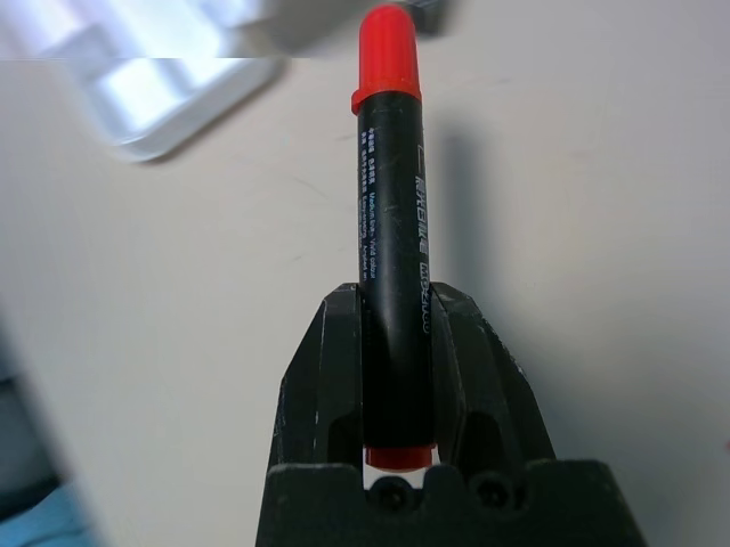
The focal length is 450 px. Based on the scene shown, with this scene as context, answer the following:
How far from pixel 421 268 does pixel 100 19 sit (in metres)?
0.22

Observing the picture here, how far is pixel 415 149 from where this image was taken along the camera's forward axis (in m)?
0.12

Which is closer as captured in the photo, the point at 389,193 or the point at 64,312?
the point at 389,193

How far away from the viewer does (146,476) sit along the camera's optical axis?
0.571 feet

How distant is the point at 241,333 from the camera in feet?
0.59

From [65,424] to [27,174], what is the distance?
0.393ft

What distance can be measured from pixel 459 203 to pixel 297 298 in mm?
74

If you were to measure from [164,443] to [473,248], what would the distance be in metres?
0.14

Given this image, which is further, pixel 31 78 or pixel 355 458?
pixel 31 78

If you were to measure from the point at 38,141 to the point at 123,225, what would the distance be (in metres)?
0.07

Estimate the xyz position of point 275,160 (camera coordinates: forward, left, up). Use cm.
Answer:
(19.3, 3.6, 4.9)

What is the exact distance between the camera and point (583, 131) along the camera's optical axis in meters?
0.17

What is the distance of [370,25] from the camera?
12.2 cm

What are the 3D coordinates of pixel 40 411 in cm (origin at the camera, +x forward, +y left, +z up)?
(18.7, 13.4, -5.9)

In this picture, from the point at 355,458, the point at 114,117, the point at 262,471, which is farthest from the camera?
the point at 114,117

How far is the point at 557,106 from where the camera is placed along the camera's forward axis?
179 millimetres

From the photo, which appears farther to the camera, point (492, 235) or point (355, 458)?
point (492, 235)

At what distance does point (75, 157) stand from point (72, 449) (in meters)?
0.13

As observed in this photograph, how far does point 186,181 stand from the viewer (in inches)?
7.77

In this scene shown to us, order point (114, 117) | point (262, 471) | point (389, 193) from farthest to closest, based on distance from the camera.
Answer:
point (114, 117), point (262, 471), point (389, 193)

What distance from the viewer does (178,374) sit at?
0.592 ft

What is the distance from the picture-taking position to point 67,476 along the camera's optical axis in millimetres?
180

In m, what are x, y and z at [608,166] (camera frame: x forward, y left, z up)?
(0.171, -0.096, 0.041)
